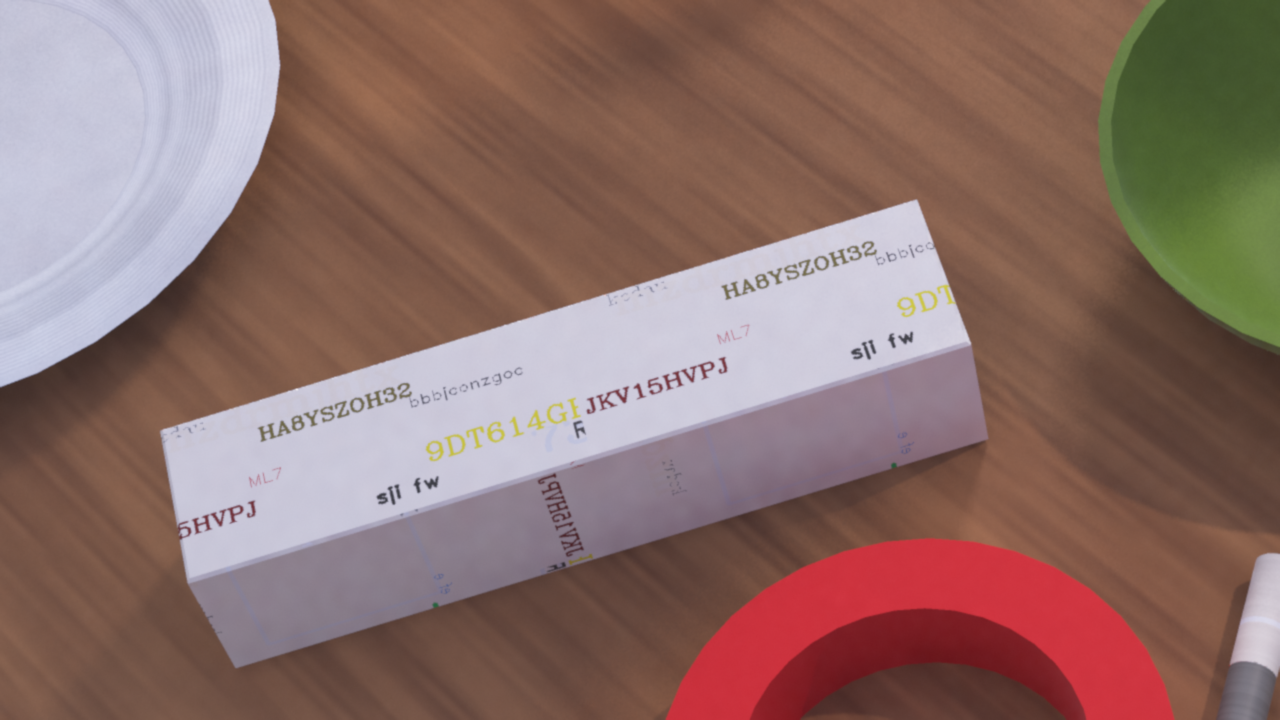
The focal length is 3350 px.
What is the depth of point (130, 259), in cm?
85.2
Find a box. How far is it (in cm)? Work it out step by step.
Pixel: (573, 435)
Edge pixels: (182, 553), (960, 317)
Size in pixels = sqrt((960 - 182)^2 + (553 - 317)^2) = 813 px
True size ≈ 18.5 cm
Depth = focal length * true size / size in pixels = 3350 * 18.5 / 813 = 76.2 cm
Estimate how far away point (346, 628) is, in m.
0.787
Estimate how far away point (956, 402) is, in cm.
77.2
